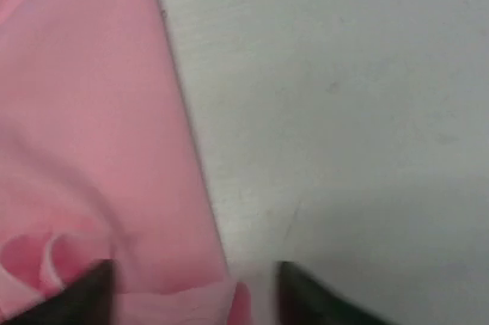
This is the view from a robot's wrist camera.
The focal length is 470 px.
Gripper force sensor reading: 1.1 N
1. If the hand keeps moving straight where it points, how far until the fingertips are level with the spot at pixel (31, 98)? Round it.
0.09 meters
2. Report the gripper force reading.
The gripper force reading is 1.1 N.
3. Which way, and how far, should the hand shift sideways to be centered on the spot at pixel (31, 98)? Round it.
0.07 meters left
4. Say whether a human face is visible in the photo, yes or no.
No, there is no human face visible.
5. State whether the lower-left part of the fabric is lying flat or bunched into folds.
Bunched into folds
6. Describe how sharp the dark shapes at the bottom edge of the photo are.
The dark shapes at the bottom edge are blurry and out of focus.
